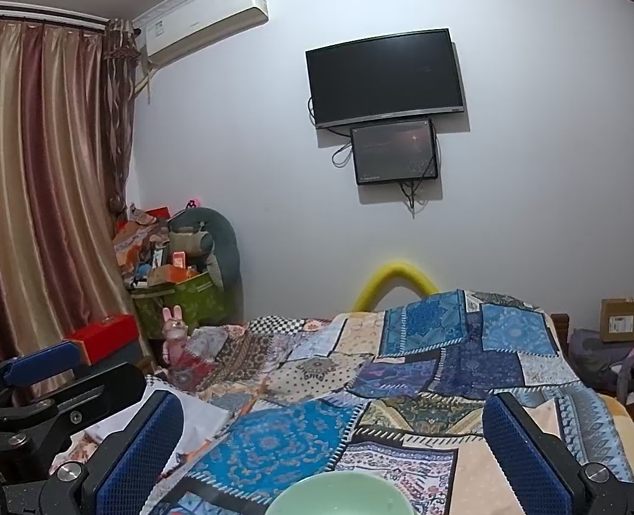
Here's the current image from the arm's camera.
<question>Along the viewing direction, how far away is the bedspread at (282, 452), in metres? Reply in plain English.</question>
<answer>Its depth is about 0.50 meters.</answer>
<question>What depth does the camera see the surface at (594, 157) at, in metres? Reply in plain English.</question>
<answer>1.31 meters.</answer>
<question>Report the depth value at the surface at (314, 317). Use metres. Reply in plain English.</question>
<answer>Approximately 1.99 meters.</answer>
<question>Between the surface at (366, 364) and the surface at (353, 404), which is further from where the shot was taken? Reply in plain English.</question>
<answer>My answer is the surface at (366, 364).</answer>
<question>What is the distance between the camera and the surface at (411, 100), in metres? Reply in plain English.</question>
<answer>1.53 meters or so.</answer>
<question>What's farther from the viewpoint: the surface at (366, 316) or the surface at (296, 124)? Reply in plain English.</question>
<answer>The surface at (296, 124), it's more distant.</answer>
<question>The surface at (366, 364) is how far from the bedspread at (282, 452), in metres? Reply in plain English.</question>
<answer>I'd say 0.39 meters.</answer>
